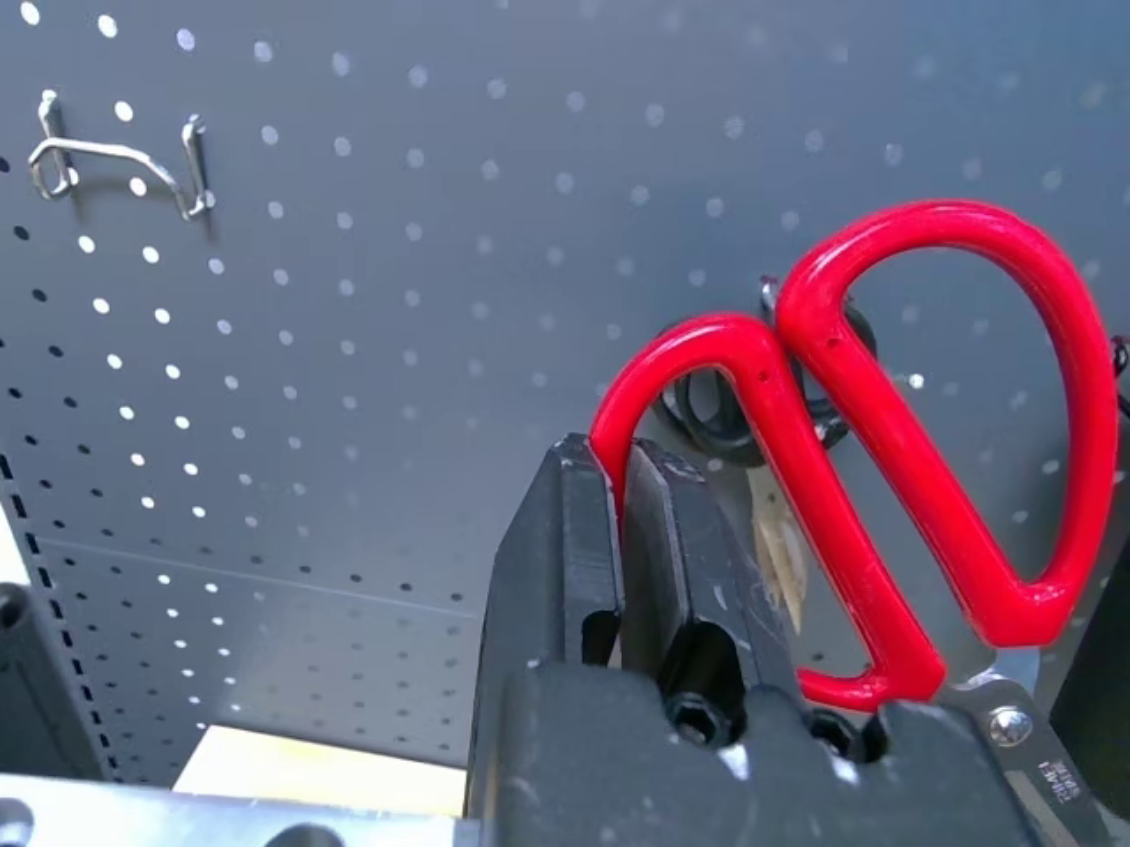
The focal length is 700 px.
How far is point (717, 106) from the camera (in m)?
0.203
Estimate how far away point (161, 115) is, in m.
0.222
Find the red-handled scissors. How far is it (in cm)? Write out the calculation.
Position in the image: (1014, 613)
Edges: (786, 283), (997, 646)
Size in the image = √((997 - 786)² + (646 - 283)²) = 420 px
True size ≈ 6.7 cm
Distance from the camera = focal length × true size / size in the image = 700 × 6.7 / 420 = 11.2 cm
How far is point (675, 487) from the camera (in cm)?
9.5
